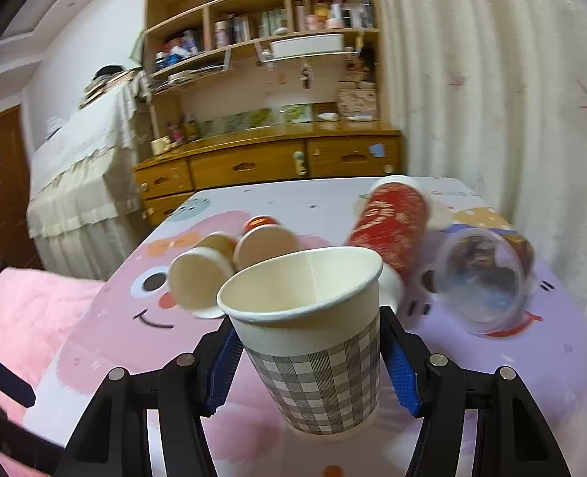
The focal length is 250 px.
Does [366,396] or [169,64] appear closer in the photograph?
[366,396]

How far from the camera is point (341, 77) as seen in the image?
1.228 m

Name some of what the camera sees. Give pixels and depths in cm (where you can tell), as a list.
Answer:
- checked paper cup (313, 336): 7.5 cm
- clear cup (480, 275)
- cartoon tablecloth (108, 336): 23.4 cm

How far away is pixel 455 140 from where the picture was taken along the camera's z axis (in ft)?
1.664

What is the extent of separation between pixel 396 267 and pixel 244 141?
0.894 meters

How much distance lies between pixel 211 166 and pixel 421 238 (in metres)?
0.965

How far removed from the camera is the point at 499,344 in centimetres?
15.7

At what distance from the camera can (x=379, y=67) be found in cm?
100.6

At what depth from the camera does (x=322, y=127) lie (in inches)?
41.04

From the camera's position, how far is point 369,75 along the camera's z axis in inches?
44.30

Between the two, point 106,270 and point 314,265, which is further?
point 106,270

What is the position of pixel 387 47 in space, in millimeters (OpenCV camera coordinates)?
(394, -856, 814)

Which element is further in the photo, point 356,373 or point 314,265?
point 314,265

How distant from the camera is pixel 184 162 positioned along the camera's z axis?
101.6cm

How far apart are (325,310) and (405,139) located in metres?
0.957

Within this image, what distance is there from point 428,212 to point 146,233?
1.431m

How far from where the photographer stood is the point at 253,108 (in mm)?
1405

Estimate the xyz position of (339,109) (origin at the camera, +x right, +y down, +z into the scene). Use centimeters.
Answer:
(24.1, -71.8, 123.8)
